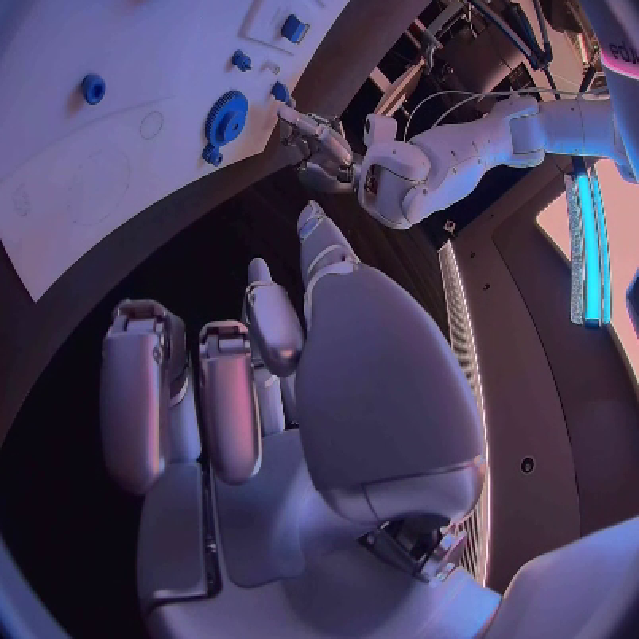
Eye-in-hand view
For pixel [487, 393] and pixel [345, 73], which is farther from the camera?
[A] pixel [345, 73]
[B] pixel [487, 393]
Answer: [B]
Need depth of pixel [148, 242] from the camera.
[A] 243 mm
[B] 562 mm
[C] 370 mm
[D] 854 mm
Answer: [A]
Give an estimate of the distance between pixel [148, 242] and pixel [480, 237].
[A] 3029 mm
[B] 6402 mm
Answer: [A]
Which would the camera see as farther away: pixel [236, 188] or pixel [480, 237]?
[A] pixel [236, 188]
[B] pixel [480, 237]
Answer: [B]
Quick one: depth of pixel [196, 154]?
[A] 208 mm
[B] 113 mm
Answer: [A]
